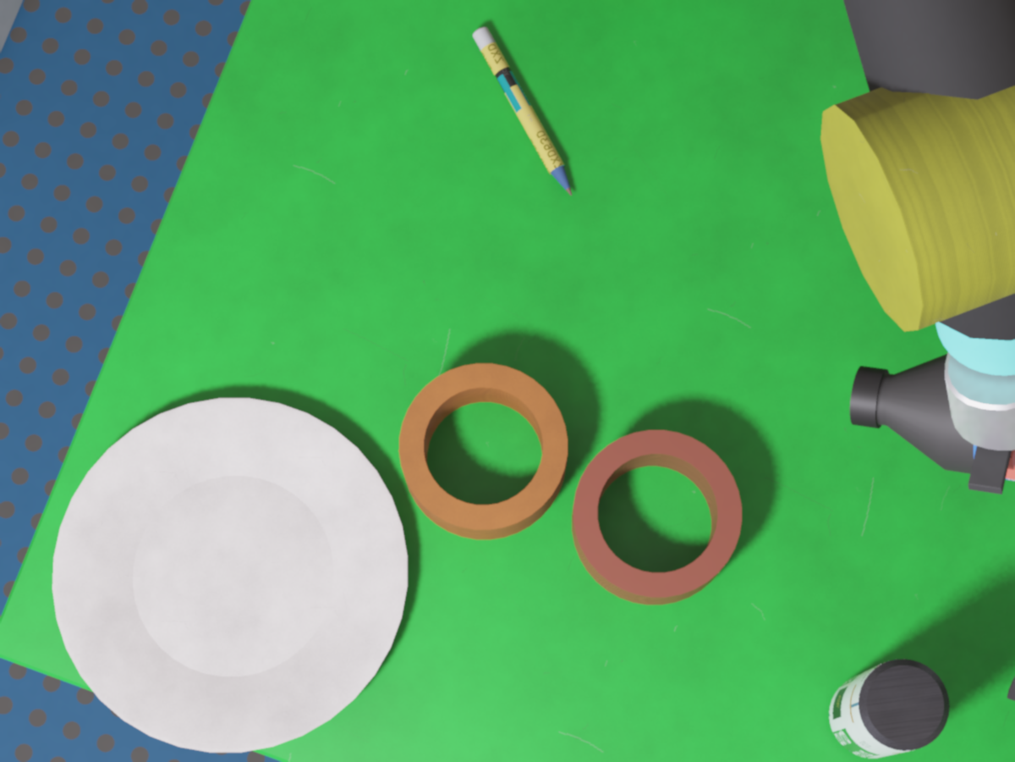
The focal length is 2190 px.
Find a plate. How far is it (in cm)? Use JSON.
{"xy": [229, 575], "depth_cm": 141.8}
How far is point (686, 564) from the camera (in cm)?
142.1
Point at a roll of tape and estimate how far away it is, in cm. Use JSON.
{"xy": [680, 461], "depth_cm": 139.5}
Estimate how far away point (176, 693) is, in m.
1.396
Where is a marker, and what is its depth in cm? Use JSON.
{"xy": [521, 106], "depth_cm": 147.3}
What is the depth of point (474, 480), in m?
1.433
